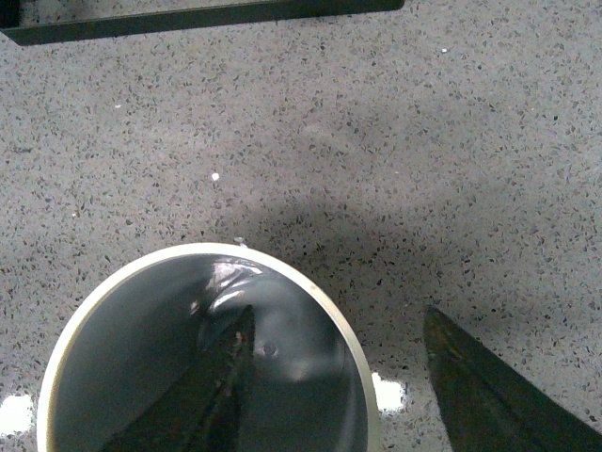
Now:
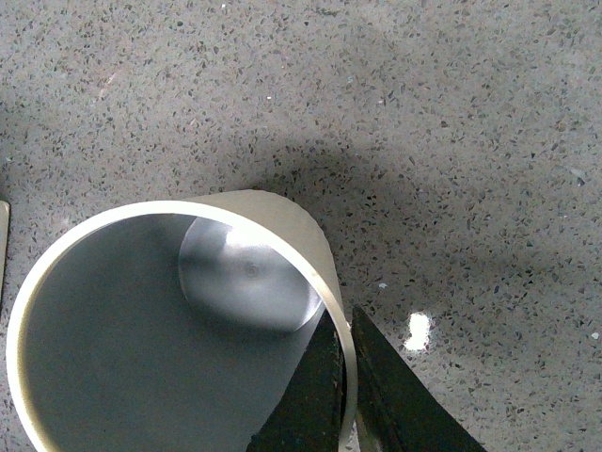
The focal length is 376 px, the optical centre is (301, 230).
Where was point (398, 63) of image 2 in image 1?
[82, 181]
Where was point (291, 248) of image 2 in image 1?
moved
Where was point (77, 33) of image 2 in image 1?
out of view
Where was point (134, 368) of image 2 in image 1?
out of view
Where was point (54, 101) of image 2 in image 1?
out of view
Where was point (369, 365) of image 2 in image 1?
on the gripper
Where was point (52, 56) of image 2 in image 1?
out of view
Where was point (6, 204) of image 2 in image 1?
out of view
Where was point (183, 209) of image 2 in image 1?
moved
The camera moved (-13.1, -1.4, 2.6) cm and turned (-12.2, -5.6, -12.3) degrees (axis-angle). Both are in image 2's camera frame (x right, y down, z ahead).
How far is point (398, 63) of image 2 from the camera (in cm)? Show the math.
Same point in image 1: (82, 181)
Lens distortion: small
Corrected for the turn = (82, 181) rotated by (12.2, 5.6, 12.3) degrees = (140, 58)
Shift in x = 140 − 398 = -258 px
Pixels from centre = 140 − 301 = -161 px
Depth = (focal length × move right − pixels from centre × move ahead) ÷ shift = (376 × (-13.1) − (-161) × 2.6) ÷ (-258) = (-4925.6 − (-418.6)) ÷ (-258) = -4507 ÷ (-258) = 17.5 cm
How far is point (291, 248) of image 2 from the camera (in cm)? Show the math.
Same point in image 1: it moved, so can't triangulate
Estimated depth ≈ 7.5 cm
